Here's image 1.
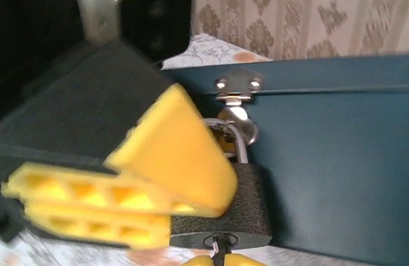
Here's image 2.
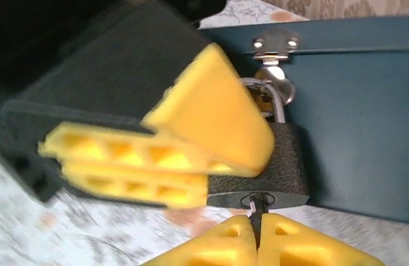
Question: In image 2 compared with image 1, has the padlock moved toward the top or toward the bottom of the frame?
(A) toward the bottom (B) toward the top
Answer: (B)

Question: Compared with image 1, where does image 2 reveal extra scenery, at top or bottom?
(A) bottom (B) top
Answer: (A)

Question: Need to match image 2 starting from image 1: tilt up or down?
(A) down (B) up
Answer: (A)

